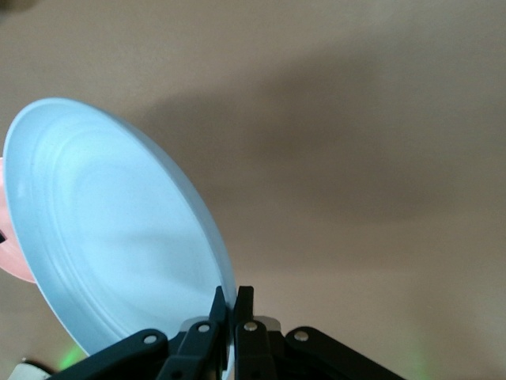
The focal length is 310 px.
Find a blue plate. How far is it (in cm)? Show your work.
Position in the image: (122, 245)
Edges: (48, 99), (165, 332)
Apparent size = √((165 - 48)² + (332 - 99)²) = 261 px
True size ≈ 16.3 cm
Distance from the camera = focal length · true size / apparent size = 310 · 16.3 / 261 = 19.4 cm
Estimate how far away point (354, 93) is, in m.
0.32
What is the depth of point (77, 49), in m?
0.37
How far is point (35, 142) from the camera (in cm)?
19.5
